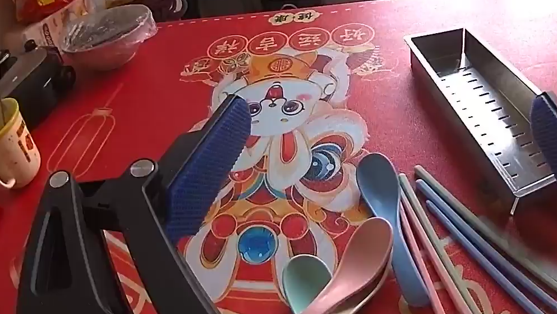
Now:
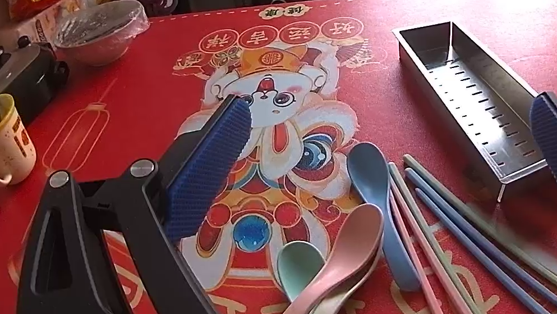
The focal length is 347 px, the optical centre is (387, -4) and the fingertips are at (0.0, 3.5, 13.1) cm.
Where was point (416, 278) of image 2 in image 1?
[425, 293]
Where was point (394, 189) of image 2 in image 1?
[404, 201]
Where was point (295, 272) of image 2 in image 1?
[301, 286]
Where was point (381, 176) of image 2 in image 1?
[391, 188]
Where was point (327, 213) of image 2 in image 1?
[336, 226]
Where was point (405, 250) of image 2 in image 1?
[415, 264]
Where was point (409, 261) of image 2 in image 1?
[418, 276]
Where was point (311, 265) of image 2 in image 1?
[317, 280]
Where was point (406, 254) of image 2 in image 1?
[415, 268]
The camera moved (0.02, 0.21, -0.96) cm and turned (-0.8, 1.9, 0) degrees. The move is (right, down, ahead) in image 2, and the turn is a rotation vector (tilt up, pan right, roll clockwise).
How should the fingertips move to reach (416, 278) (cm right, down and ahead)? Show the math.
Same point in image 1: (425, 293)
Lens distortion: too large to triangulate
Estimated depth ~ 18.0 cm
Right of the camera ~ 2.0 cm
Down from the camera ~ 19.4 cm
From the fingertips = (right, down, depth) - fingertips = (2.0, 19.4, 18.0) - (0.0, 3.5, 13.1) = (2.0, 15.9, 4.9) cm
Between the fingers? no
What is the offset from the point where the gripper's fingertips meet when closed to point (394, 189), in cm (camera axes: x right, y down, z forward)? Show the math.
Same point in image 1: (404, 201)
Lens distortion: too large to triangulate
Estimated depth ~ 26.8 cm
Right of the camera ~ 0.6 cm
Down from the camera ~ 16.7 cm
From the fingertips = (right, down, depth) - fingertips = (0.6, 16.7, 26.8) - (0.0, 3.5, 13.1) = (0.6, 13.2, 13.7) cm
Between the fingers? no
